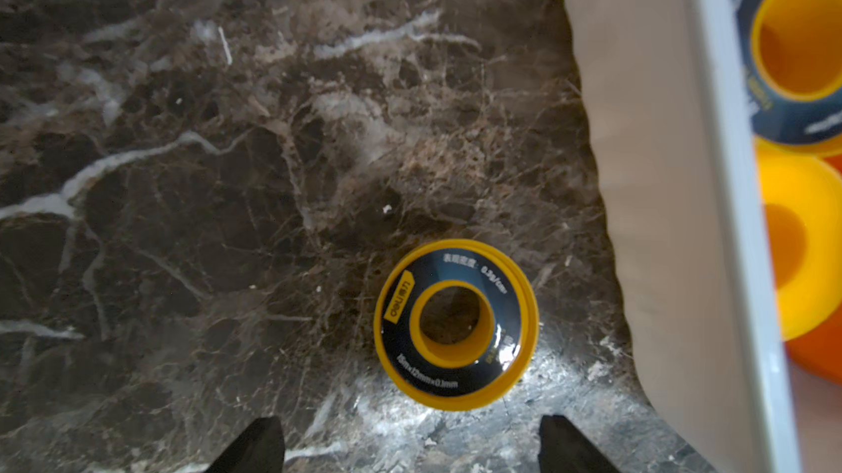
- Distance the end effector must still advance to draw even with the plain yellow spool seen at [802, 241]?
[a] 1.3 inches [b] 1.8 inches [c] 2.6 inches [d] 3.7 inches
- a
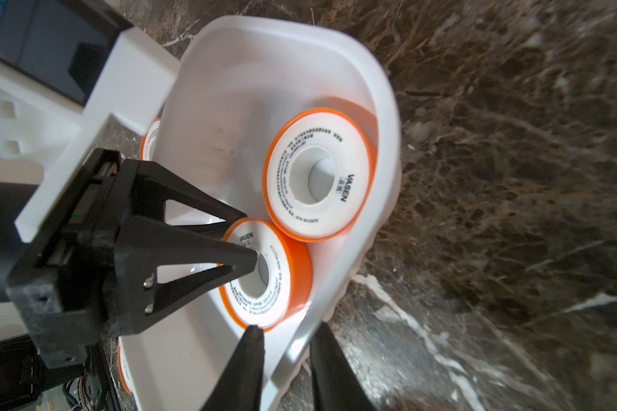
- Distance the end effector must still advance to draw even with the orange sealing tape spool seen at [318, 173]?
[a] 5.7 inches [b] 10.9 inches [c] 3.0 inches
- c
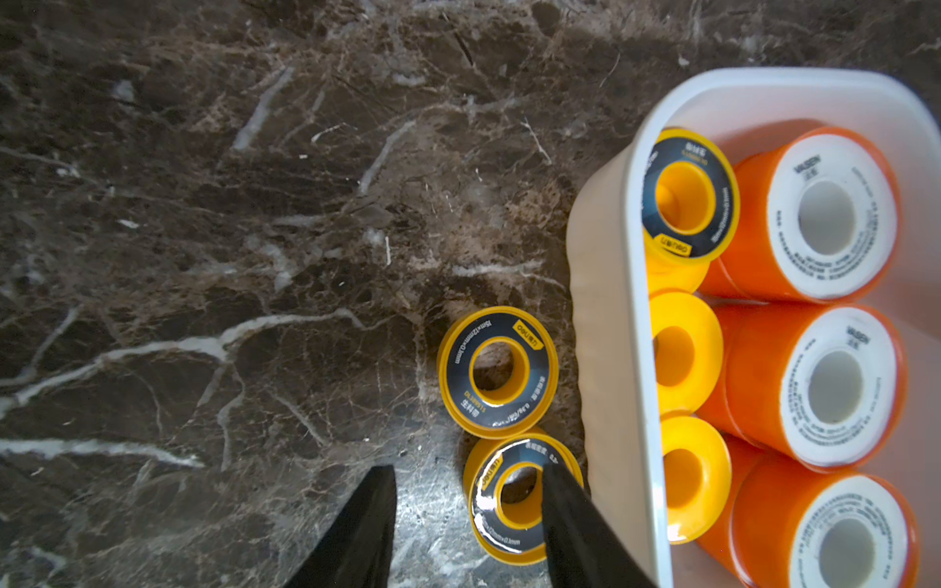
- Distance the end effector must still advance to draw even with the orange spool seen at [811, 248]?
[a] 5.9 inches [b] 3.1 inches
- b
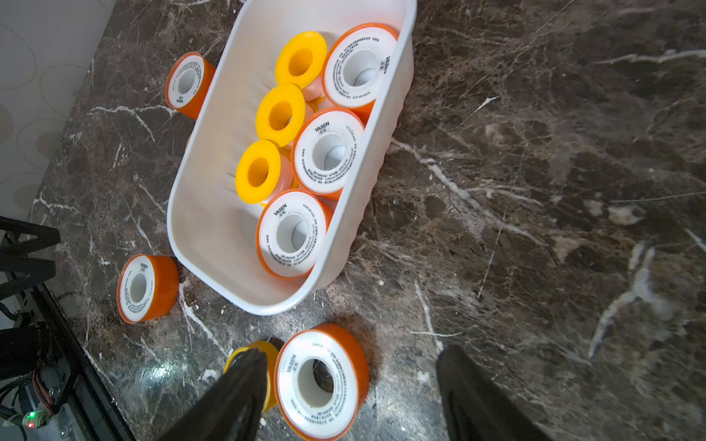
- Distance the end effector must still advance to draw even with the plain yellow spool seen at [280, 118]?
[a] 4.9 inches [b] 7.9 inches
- b
